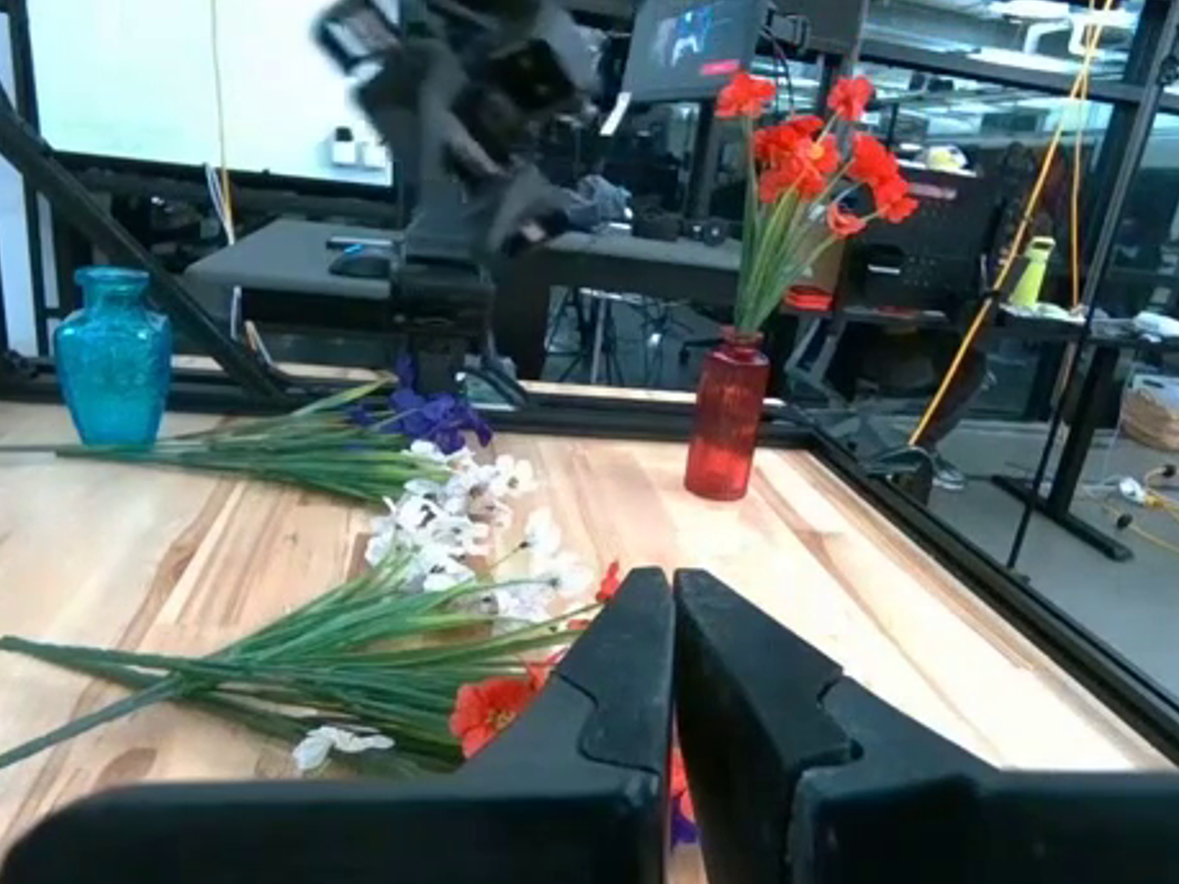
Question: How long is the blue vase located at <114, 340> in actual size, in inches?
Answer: 5 inches

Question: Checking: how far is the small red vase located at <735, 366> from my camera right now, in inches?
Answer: 25 inches

